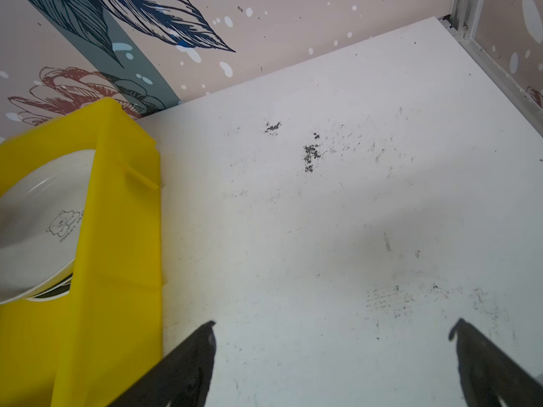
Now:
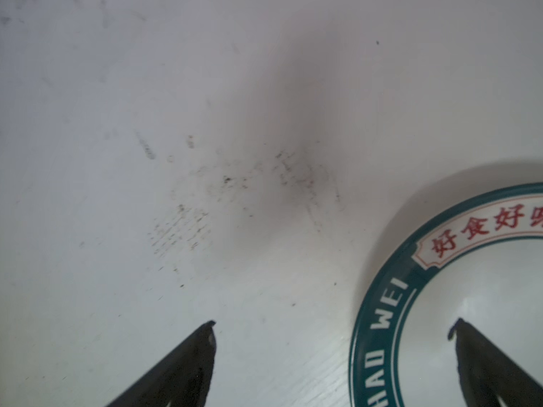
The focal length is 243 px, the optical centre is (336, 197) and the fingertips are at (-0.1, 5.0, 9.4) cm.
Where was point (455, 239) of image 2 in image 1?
out of view
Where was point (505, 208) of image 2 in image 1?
out of view
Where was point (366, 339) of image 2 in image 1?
out of view
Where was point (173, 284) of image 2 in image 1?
[371, 333]
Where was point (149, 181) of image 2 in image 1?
[381, 262]
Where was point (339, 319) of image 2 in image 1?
out of view
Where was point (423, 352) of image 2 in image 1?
out of view
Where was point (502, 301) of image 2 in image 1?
out of view
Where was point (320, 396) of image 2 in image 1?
out of view
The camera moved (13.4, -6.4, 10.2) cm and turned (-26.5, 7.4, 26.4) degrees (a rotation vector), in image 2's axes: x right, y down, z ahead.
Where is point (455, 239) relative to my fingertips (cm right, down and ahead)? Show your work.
In image 1: out of view, so can't triangulate
Depth by eye ≈ 11.8 cm
Right of the camera = (x - centre x) * depth / focal length = (455 - 336) * 11.8 / 243 = 5.8 cm
Down from the camera = (y - centre y) * depth / focal length = (239 - 197) * 11.8 / 243 = 2.0 cm
Offset = (right, down, depth) - fingertips = (5.8, 2.0, 11.8) - (-0.1, 5.0, 9.4) = (5.9, -3.0, 2.4) cm
Between the fingers? no
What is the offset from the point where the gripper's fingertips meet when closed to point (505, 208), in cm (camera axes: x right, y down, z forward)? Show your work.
In image 1: out of view, so can't triangulate
Depth by eye ≈ 11.1 cm
Right of the camera = (x - centre x) * depth / focal length = (505 - 336) * 11.1 / 243 = 7.7 cm
Down from the camera = (y - centre y) * depth / focal length = (208 - 197) * 11.1 / 243 = 0.5 cm
Offset = (right, down, depth) - fingertips = (7.7, 0.5, 11.1) - (-0.1, 5.0, 9.4) = (7.8, -4.5, 1.7) cm
Between the fingers? no
